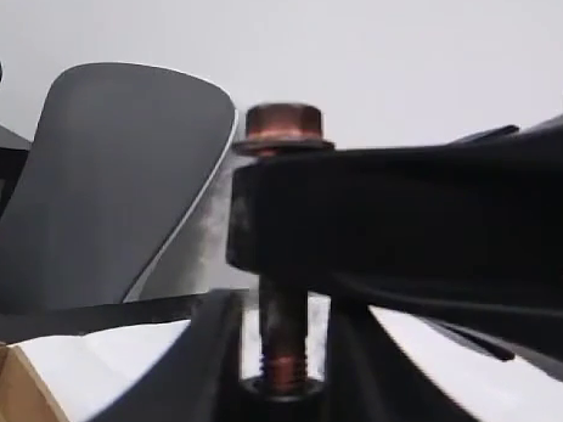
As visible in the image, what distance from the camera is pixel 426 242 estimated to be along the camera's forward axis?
0.103m

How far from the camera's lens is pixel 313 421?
98 mm

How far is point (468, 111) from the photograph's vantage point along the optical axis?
72.1 centimetres

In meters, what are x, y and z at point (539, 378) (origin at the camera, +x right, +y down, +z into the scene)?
(0.274, 0.178, 0.661)

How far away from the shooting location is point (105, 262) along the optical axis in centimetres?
92.8

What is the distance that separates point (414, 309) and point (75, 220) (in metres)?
0.968

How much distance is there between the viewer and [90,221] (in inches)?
38.37

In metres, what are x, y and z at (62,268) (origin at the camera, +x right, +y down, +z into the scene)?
(-0.359, 0.093, 0.988)

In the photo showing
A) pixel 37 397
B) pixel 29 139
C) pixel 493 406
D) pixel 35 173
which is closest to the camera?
pixel 37 397

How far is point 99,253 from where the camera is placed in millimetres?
942

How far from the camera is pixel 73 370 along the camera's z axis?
0.484 metres

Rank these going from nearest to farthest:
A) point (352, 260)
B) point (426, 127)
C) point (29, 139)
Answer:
1. point (352, 260)
2. point (426, 127)
3. point (29, 139)

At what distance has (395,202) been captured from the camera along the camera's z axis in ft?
0.341

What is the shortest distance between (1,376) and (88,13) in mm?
980

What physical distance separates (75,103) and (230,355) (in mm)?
1077

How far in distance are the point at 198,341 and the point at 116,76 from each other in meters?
1.029

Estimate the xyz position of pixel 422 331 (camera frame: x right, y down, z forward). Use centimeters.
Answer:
(17.5, 14.9, 76.2)

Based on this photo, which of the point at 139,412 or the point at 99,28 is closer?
the point at 139,412

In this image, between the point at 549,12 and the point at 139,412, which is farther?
the point at 549,12

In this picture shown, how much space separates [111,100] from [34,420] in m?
0.742

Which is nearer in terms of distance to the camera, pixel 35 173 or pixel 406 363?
pixel 406 363

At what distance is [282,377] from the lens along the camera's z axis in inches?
3.98

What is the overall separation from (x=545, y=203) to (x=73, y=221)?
97.7cm
